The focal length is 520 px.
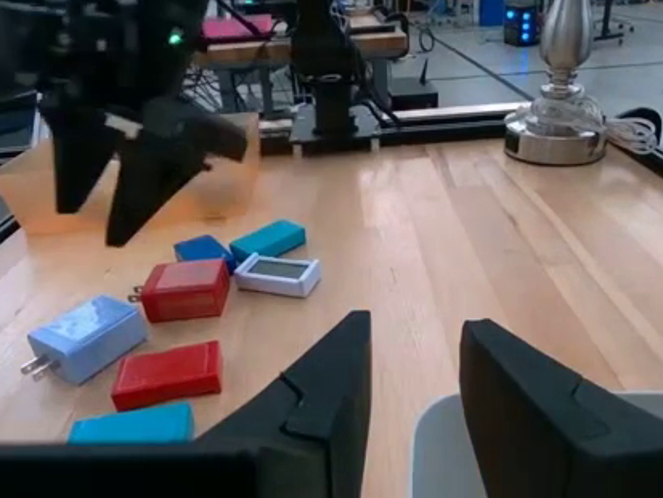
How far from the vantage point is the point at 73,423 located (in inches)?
12.52

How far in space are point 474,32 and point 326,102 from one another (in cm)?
682.2

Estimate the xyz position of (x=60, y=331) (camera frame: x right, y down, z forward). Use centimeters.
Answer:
(-17.8, 5.4, 35.7)

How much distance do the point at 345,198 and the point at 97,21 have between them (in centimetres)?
32.6

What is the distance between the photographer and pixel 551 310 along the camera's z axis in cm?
36.1

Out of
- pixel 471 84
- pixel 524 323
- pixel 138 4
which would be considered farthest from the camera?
pixel 471 84

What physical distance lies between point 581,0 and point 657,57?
217.77 inches

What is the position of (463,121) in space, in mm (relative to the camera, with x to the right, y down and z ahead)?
(197, -191, 762)

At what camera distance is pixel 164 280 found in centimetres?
40.4

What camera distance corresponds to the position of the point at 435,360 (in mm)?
329

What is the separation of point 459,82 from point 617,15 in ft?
10.392

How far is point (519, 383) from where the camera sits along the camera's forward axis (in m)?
0.070

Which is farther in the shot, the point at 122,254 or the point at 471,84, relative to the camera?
the point at 471,84

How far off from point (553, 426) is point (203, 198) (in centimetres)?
52.6

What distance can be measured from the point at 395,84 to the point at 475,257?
2.520m

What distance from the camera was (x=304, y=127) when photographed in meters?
0.752

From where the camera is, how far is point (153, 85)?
1.067 feet

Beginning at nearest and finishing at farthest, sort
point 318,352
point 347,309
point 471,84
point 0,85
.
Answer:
point 318,352, point 347,309, point 0,85, point 471,84

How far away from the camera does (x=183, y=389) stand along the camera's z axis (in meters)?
0.321

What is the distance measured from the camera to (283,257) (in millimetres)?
471

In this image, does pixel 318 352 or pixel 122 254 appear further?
pixel 122 254

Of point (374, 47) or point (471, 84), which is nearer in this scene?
point (374, 47)

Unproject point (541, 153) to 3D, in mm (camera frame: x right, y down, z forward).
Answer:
(253, -115, 605)
